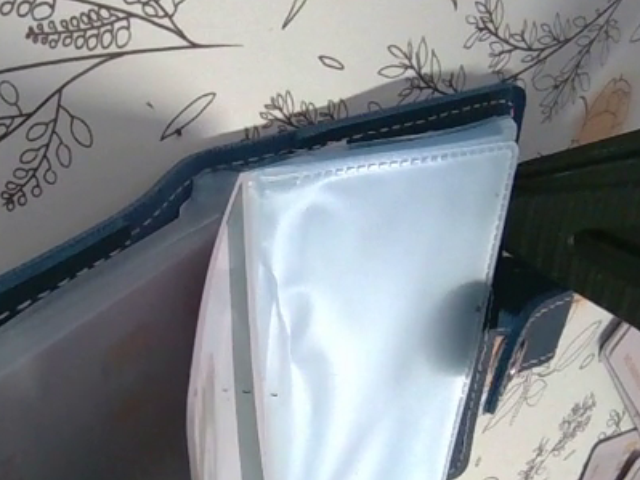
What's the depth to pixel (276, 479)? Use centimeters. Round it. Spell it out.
fourteen centimetres
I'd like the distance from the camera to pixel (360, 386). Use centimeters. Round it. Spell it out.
fourteen centimetres
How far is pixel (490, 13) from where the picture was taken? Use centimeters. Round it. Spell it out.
fourteen centimetres
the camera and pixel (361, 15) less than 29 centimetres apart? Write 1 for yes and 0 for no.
1
